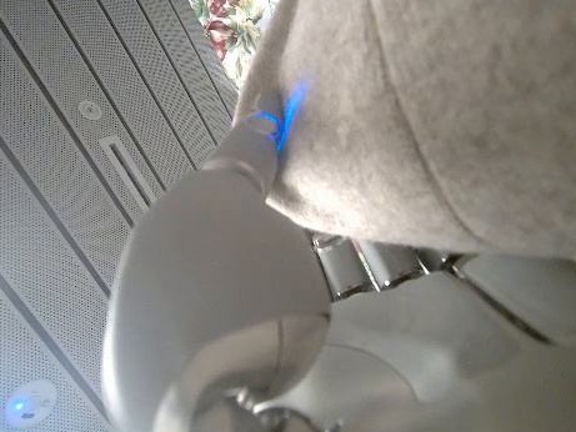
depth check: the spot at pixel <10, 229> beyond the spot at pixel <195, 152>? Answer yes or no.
No.
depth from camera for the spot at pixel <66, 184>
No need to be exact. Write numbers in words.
Ninety-six centimetres.
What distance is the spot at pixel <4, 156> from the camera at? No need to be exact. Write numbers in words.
Eighty-six centimetres.
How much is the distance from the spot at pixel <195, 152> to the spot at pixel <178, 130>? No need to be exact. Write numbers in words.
Twelve centimetres.
